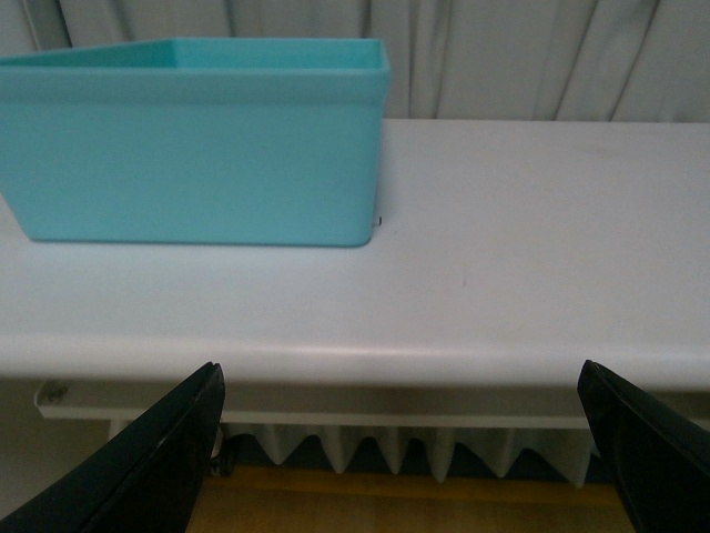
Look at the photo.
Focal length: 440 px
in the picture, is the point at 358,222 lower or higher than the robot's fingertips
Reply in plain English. In the picture, the point at 358,222 appears higher than the robot's fingertips.
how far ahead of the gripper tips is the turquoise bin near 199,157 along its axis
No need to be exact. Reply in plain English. The approach depth from the fingertips to the turquoise bin near 199,157 is about 0.20 meters.
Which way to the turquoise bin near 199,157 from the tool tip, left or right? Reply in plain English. With respect to the fingers, the turquoise bin near 199,157 is located on the left.
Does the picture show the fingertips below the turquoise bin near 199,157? Yes.
